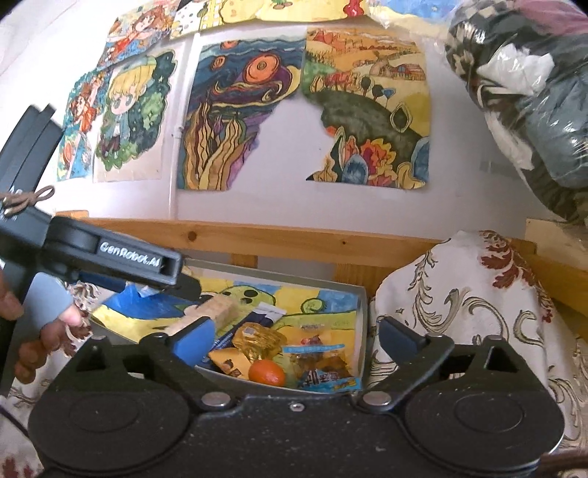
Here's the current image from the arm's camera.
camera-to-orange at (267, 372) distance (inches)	9.5
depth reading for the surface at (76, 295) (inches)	12.6
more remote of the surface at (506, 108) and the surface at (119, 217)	surface at (119, 217)
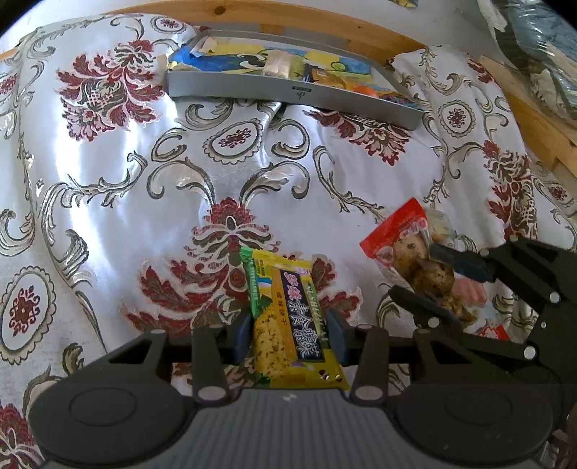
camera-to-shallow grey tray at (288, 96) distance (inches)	11.5
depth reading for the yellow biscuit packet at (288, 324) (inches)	5.4
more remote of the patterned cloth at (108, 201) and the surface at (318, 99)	surface at (318, 99)
